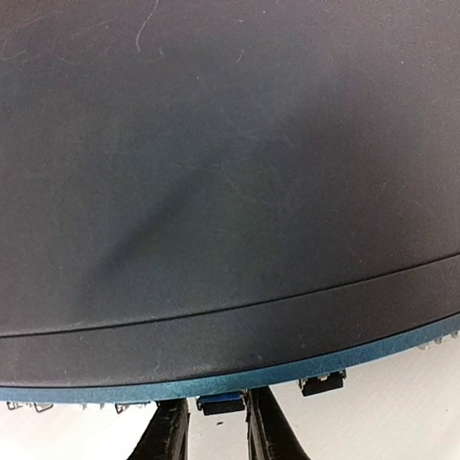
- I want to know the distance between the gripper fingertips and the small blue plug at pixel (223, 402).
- 1.5 centimeters
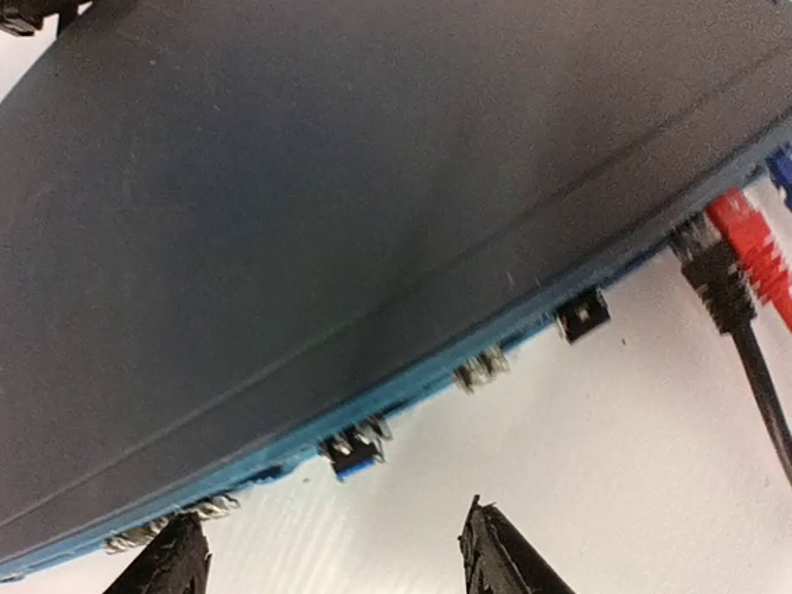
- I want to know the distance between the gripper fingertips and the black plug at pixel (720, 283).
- 11.0 centimeters
